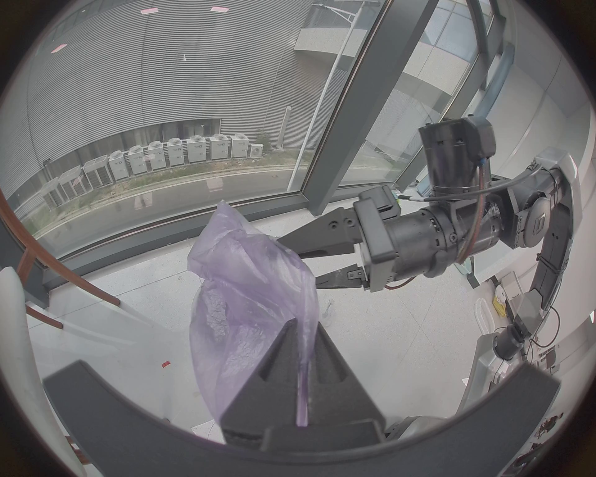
Measure how far pixel x=166, y=275 and pixel x=409, y=341 are from each other.
1) 67.6 cm 2) 289.8 cm 3) 109.9 cm 4) 178.4 cm
=> 3
Along the viewing direction, how far away is pixel x=388, y=372?
1) 49.7 cm 2) 5.6 cm 3) 11.5 cm 4) 23.9 cm
=> 1
How far would I have to move to get from pixel x=436, y=290 to pixel x=185, y=123 in a straight line?
1) 66.9 cm 2) 156.9 cm 3) 102.4 cm
=> 2
What's the depth of pixel x=166, y=275 in this frame?
1) 47.8 cm 2) 27.2 cm 3) 84.0 cm
=> 1
Where along the depth axis is pixel x=409, y=341, counting from the camera?
1) 60.9 cm 2) 31.4 cm 3) 16.2 cm 4) 8.4 cm
=> 1
How far is pixel x=250, y=168 to pixel x=185, y=332?
1) 42.9 cm 2) 63.2 cm
=> 2
Tell me how far into the scene pixel x=185, y=332 sits, measured from the camera.
1) 21.9 cm 2) 40.3 cm 3) 74.0 cm
=> 2
